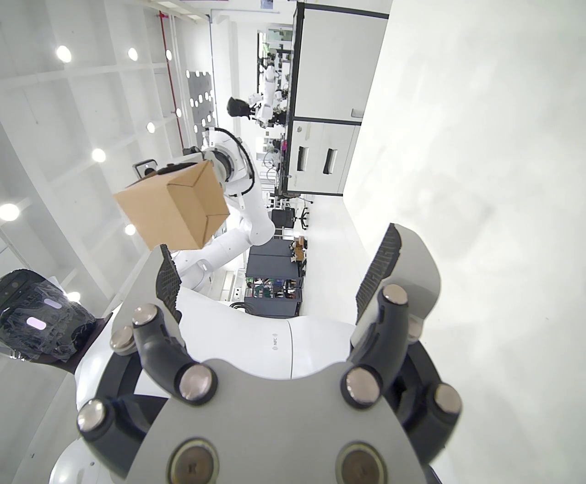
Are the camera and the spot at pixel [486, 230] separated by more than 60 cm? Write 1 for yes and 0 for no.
0
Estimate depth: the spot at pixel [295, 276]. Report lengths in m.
Roughly 4.952 m from the viewpoint.
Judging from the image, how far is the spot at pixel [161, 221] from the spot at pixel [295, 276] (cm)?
Best guess: 483.0 cm.
